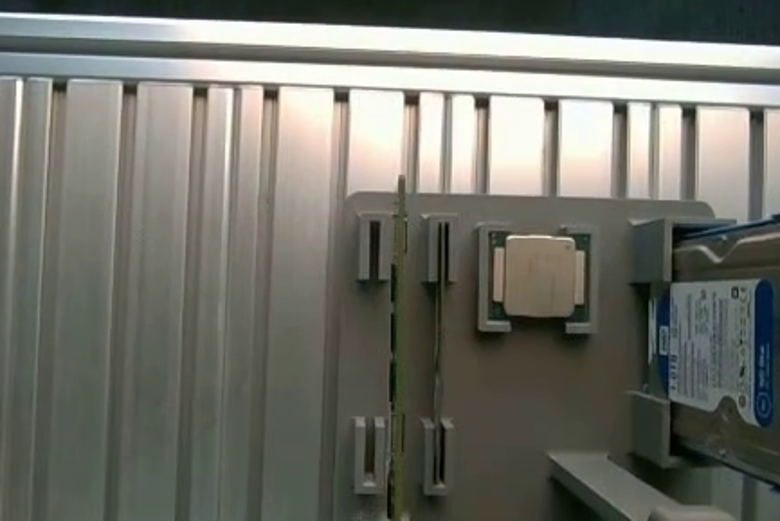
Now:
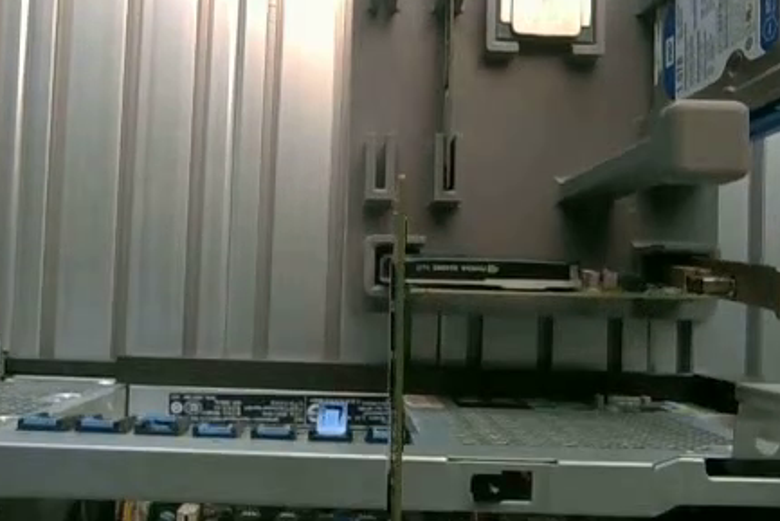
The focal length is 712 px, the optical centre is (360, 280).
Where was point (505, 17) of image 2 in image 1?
[497, 296]
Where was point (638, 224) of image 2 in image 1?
hidden
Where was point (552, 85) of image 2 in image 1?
[544, 360]
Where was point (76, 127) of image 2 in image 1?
[62, 398]
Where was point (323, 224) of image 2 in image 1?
[312, 499]
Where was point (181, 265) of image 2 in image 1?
out of view
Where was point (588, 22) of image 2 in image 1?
[581, 300]
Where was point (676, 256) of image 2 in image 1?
out of view
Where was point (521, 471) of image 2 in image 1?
out of view
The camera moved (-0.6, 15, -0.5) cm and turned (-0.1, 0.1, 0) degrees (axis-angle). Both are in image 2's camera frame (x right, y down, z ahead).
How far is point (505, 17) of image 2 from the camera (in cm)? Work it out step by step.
Same point in image 1: (497, 296)
Lens distortion: small
Without the rotation = (497, 296) rotated by (0.1, -0.1, 0) degrees = (496, 295)
Shift in y = 295 - 17 = 278 px
Pixels from centre = 295 - 280 = 15 px
Depth = (focal length · move down - pixels from centre · move ahead) / shift = (712 · 15 - 15 · (-0.5)) / 278 = (10680 - (-7.5)) / 278 = 10687.5 / 278 = 38.4 cm
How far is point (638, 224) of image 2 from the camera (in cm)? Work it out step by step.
Same point in image 1: hidden, so can't triangulate
Estimated depth ≈ 39.4 cm
